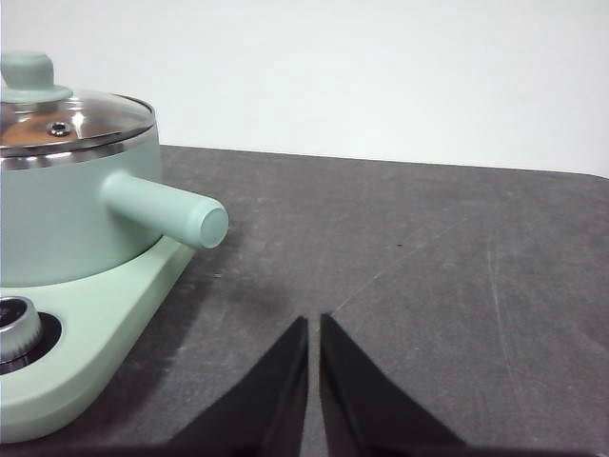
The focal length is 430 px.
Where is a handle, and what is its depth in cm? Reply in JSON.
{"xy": [167, 208], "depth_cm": 25.2}
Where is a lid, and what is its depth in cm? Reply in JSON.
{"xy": [71, 120], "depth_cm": 27.5}
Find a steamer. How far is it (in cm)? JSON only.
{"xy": [57, 214], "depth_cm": 26.5}
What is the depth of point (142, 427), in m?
0.255
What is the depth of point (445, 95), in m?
0.672
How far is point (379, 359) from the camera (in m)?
0.314
